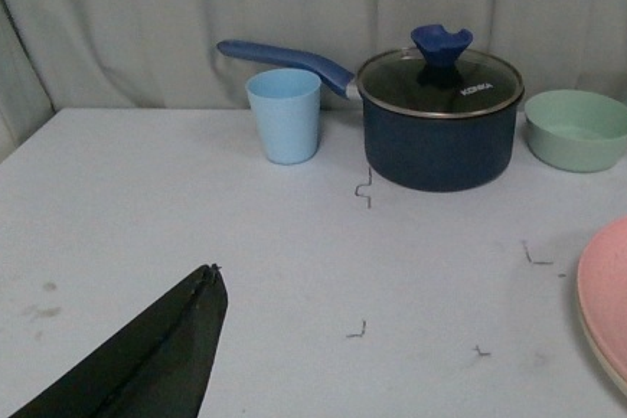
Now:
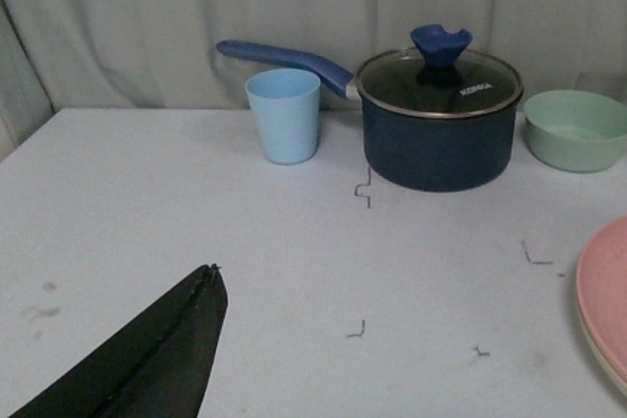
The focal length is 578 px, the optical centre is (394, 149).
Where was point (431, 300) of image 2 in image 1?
[432, 300]
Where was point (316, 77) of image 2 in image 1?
[317, 77]
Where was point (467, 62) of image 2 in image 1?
[468, 62]
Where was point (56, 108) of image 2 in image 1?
[57, 108]
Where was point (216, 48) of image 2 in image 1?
[217, 47]
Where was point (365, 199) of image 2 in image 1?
[366, 199]
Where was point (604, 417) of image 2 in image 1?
[605, 417]
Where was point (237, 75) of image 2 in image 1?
[237, 75]
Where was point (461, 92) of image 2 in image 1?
[462, 92]
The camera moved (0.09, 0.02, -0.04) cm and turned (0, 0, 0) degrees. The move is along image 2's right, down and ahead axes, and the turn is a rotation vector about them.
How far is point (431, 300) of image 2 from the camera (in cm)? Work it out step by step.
Match in image 1: (432, 300)
Lens distortion: small
Corrected for the turn = (432, 300) rotated by (0, 0, 0) degrees = (432, 300)
Shift in x = 432 - 431 = 1 px, too small to triangulate
Depth by eye ≈ 44.8 cm
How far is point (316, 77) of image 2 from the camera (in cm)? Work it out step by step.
Match in image 1: (317, 77)
Lens distortion: small
Corrected for the turn = (317, 77) rotated by (0, 0, 0) degrees = (317, 77)
Shift in x = 317 - 316 = 1 px, too small to triangulate
Depth by eye ≈ 61.4 cm
